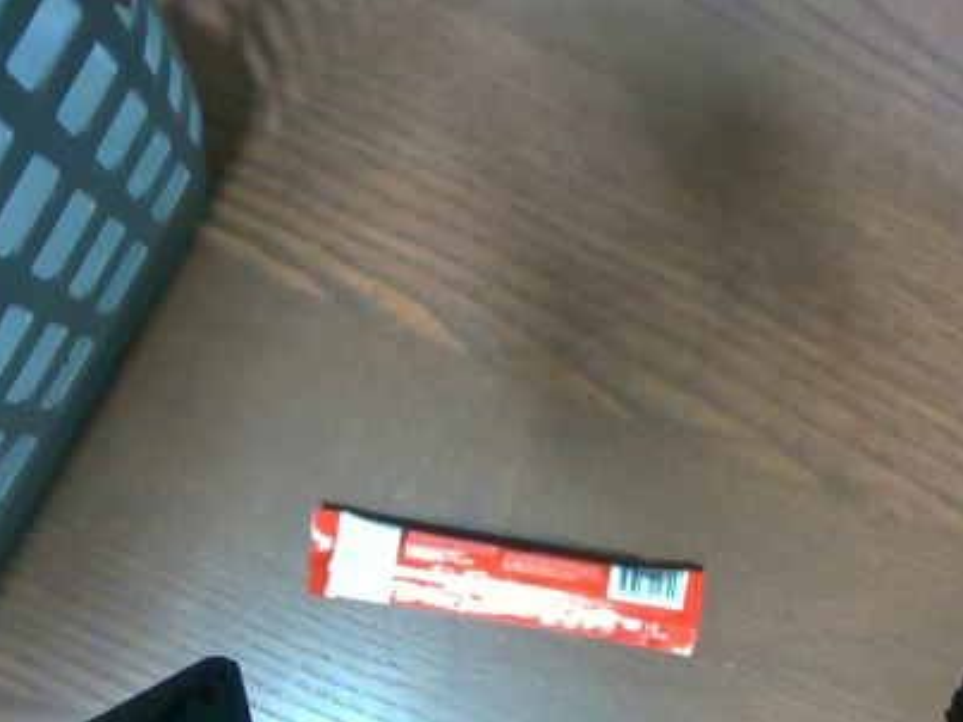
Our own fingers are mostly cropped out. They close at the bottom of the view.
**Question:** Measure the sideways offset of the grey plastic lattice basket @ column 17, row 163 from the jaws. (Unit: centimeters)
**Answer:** Left: 14.6 cm.

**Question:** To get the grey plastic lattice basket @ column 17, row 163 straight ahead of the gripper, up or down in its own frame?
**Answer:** Up.

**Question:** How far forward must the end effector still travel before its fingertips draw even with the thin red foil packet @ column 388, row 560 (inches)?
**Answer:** 7.3 in.

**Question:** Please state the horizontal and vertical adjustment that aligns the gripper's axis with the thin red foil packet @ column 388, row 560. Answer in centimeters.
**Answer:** Left: 8.2 cm, down: 11.2 cm.

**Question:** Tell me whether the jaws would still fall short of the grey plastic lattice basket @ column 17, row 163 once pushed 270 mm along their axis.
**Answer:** Nope.

